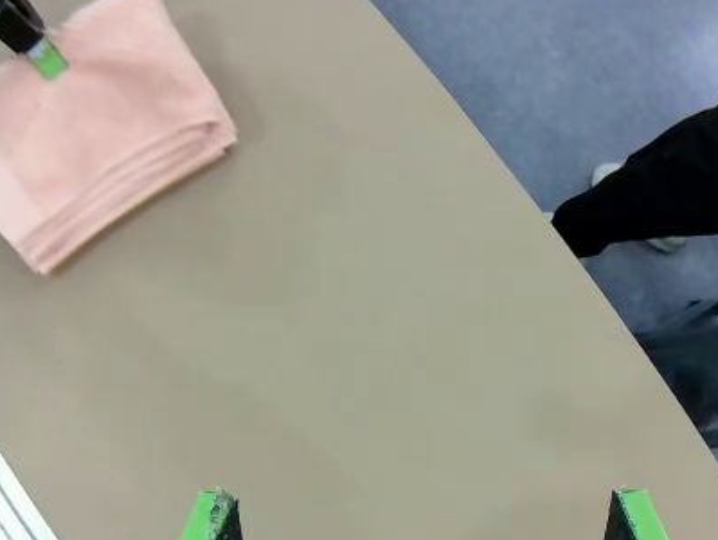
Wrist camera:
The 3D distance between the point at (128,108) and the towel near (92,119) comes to four centimetres.
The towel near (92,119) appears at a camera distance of fifty-six centimetres.
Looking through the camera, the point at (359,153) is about sixty-seven centimetres away.
